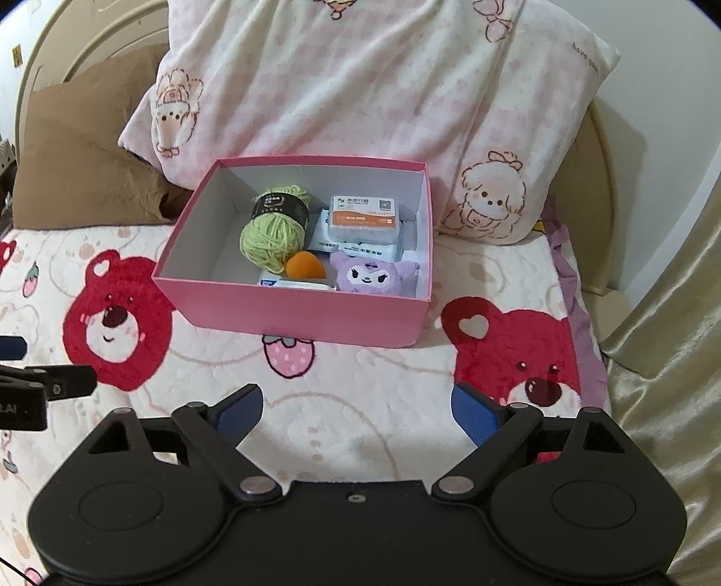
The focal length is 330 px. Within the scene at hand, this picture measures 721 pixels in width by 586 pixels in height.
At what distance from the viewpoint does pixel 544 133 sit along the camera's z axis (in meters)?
0.331

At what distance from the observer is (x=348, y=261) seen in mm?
393

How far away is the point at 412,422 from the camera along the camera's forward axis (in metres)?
0.325

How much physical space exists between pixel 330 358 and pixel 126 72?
23.14 inches

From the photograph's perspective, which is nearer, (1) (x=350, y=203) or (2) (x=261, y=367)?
(2) (x=261, y=367)

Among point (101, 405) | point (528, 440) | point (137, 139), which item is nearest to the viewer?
point (528, 440)

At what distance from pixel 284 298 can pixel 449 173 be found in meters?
0.263

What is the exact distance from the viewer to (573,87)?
28.4cm

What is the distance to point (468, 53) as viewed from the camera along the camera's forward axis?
0.955ft

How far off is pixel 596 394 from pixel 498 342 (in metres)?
0.148

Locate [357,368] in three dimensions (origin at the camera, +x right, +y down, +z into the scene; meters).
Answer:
(0.001, 0.062, 0.359)

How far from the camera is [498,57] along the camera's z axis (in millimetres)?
284

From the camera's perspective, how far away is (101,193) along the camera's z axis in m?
0.435

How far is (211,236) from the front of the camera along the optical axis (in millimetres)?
406

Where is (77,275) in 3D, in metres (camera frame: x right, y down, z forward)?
(-0.473, -0.060, 0.419)

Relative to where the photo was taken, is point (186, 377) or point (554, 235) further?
point (554, 235)

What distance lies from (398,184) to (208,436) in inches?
15.55
